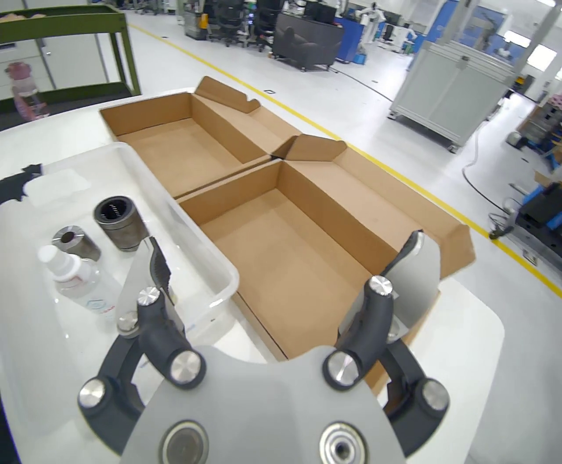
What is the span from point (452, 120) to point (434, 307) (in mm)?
2523

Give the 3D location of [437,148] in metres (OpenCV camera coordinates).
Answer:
(1.788, -0.812, 2.163)

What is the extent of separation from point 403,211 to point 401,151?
6.198 feet

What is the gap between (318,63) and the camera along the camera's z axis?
3.054m

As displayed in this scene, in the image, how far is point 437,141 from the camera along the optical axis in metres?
2.271

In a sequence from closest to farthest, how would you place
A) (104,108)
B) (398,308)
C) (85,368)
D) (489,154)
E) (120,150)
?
(398,308), (85,368), (120,150), (104,108), (489,154)

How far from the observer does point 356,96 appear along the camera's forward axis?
2.743 meters

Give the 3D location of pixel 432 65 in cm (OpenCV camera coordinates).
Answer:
(151.0, -149.7, 182.5)

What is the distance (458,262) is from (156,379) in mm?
417

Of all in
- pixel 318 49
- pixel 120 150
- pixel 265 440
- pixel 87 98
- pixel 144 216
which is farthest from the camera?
pixel 318 49

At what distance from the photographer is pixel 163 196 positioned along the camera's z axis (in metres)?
0.266

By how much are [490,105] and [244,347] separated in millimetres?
2742

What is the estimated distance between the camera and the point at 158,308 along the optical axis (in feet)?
0.254

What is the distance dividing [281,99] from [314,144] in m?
2.158

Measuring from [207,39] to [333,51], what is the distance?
7.098 ft

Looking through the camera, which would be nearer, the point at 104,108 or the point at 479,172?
the point at 104,108

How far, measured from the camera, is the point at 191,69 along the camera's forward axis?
2.408 m

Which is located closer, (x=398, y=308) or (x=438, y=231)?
(x=398, y=308)

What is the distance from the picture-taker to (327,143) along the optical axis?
1.555 ft

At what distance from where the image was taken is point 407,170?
175.7cm

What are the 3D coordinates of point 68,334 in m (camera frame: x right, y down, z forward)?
(-0.250, 0.136, 0.237)

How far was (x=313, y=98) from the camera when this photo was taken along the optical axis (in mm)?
2430

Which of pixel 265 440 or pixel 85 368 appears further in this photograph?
pixel 85 368
